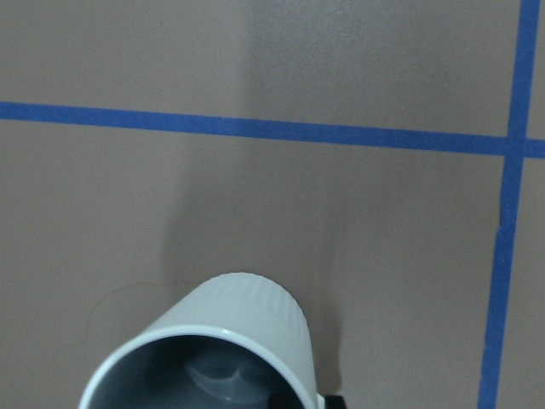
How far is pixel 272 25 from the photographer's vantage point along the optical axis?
217 mm

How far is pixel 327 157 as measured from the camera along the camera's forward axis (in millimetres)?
218

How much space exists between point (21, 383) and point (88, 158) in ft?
0.47

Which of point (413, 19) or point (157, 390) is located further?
point (413, 19)

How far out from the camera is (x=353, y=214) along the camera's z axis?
0.22m

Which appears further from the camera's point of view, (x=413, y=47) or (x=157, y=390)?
(x=413, y=47)

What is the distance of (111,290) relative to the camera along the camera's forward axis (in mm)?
230

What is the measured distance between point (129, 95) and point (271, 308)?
144 millimetres

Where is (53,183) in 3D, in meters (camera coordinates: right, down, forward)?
(-0.128, -0.011, 0.229)

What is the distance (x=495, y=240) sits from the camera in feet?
0.70

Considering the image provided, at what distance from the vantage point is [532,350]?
0.703 ft

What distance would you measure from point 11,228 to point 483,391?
0.29 meters

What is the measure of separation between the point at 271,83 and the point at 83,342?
18.6cm

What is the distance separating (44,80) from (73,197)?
6.9 centimetres

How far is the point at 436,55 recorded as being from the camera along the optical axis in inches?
8.32

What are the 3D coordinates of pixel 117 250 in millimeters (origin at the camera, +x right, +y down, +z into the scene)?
(-90, 28, 228)

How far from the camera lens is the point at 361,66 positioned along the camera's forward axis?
21.4 centimetres

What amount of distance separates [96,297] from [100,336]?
0.075 ft

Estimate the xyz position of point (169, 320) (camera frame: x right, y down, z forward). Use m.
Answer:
(-0.039, 0.043, 0.145)

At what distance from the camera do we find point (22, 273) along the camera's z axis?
0.764 ft
